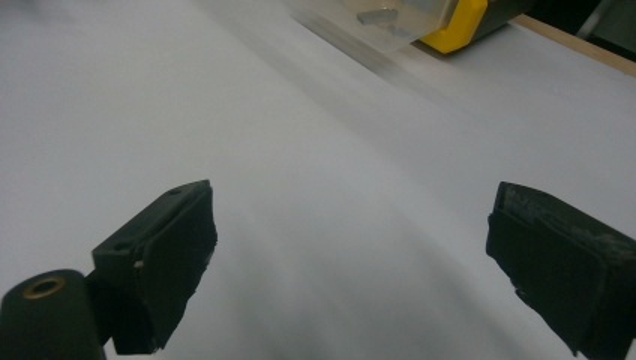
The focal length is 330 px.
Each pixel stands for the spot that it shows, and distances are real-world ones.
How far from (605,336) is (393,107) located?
0.195 meters

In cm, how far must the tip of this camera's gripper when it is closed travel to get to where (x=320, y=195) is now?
6.8

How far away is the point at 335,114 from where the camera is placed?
225 mm

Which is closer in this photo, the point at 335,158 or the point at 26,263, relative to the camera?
the point at 26,263

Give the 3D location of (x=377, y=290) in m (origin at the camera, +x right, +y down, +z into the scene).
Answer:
(0.027, 0.051, 0.149)

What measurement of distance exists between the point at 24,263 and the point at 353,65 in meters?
0.240

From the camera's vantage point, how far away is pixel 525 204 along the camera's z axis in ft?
0.254

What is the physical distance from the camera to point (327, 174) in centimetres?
19.0

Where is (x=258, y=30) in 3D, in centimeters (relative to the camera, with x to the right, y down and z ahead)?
(-5.2, -13.1, 28.5)

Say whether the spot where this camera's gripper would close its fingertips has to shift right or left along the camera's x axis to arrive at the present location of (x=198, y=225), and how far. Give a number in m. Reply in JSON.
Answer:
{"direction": "left", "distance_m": 0.038}

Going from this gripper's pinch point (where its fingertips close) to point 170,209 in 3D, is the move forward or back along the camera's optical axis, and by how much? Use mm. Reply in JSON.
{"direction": "back", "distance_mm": 40}

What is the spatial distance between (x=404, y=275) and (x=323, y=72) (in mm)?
168

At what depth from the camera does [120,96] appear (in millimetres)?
212

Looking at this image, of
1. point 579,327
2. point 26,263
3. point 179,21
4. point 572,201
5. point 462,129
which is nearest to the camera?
point 579,327

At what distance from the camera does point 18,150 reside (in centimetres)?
17.7

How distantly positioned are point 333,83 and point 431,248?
0.471 feet

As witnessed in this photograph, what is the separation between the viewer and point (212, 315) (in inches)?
5.30

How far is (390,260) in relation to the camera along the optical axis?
16.0cm

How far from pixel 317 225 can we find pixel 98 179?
0.387ft

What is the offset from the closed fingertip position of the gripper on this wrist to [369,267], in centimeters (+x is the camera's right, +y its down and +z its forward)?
(1.6, 3.6, 4.3)

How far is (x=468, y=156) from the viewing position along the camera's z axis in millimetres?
213

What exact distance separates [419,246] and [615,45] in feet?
5.442

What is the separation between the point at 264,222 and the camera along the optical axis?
165 mm

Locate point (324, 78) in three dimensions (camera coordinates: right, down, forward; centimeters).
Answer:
(0.6, -7.7, 25.1)

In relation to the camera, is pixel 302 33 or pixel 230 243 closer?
pixel 230 243

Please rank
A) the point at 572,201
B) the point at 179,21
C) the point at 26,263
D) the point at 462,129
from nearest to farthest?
the point at 26,263 → the point at 572,201 → the point at 462,129 → the point at 179,21

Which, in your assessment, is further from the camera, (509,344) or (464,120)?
(464,120)
